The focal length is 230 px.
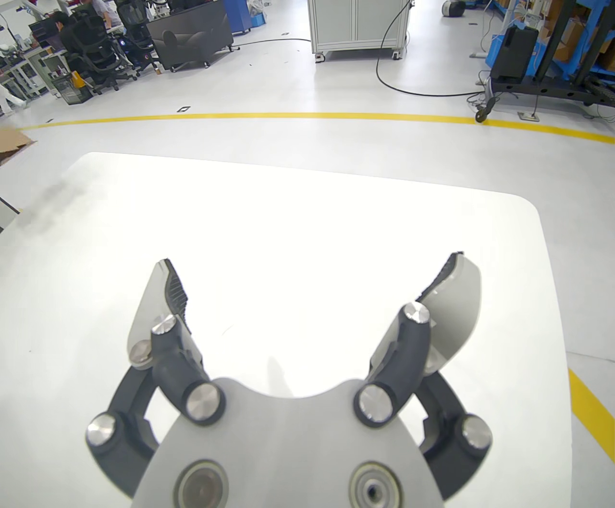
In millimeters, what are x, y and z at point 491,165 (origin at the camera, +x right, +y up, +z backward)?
(1050, 434, -1172)

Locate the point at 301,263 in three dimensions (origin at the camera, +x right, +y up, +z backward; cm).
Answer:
(0.1, -2.5, -30.8)

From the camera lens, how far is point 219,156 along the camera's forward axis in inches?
62.38

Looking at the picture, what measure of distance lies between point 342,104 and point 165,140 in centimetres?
148.9

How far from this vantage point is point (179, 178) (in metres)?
0.460

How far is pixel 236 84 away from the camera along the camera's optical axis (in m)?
2.384

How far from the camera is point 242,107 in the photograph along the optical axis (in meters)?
2.003

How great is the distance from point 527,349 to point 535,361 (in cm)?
1.2

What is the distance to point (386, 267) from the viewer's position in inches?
11.17

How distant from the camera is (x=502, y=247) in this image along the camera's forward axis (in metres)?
0.271

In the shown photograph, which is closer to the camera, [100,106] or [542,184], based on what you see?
[542,184]

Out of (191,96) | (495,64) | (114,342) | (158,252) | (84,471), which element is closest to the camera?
(84,471)

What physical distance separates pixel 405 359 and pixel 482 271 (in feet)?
0.878

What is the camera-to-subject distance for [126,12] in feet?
7.970

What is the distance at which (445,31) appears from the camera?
8.770ft

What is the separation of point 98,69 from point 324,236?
3956 millimetres

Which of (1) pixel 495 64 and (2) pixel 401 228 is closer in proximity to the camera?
(2) pixel 401 228

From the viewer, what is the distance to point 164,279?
10.0cm

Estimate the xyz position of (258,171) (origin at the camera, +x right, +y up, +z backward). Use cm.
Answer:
(-7.8, 13.8, -43.0)

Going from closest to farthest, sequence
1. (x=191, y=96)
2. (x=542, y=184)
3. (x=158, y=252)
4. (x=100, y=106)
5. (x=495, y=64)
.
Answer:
(x=158, y=252), (x=542, y=184), (x=495, y=64), (x=191, y=96), (x=100, y=106)

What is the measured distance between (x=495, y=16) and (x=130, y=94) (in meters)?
5.358

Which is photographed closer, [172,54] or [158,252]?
[158,252]

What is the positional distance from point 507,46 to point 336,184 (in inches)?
74.44
